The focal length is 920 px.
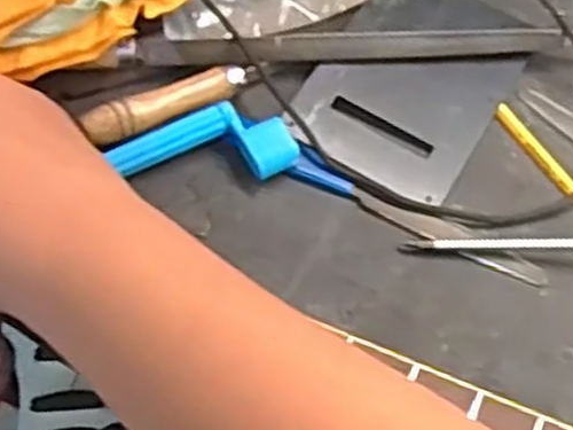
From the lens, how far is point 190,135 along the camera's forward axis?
47.8 centimetres

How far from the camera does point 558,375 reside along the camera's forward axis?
1.424 ft

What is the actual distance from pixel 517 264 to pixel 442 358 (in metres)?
0.070

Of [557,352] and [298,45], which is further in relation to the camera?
[298,45]

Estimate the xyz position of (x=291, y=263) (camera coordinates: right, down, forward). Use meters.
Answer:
(0.003, 0.024, 0.461)

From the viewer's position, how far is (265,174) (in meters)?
0.472

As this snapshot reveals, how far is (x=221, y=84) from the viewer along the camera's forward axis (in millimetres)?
493

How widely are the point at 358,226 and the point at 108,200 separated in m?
0.173

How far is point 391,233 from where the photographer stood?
471 mm

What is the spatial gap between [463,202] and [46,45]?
0.230 meters

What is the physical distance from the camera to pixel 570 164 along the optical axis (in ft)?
1.643

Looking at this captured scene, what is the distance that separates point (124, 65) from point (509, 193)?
218 mm

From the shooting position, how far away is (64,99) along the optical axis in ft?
1.646

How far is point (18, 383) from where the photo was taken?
3.127 feet

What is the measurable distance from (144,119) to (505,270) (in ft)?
0.656

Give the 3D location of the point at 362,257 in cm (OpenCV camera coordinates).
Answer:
(3.9, 2.2, 46.4)

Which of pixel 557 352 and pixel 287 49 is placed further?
pixel 287 49

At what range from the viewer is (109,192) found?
340 mm

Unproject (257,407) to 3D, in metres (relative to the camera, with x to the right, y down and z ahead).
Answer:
(-0.009, 0.058, 0.271)

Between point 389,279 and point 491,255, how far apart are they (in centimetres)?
5.5
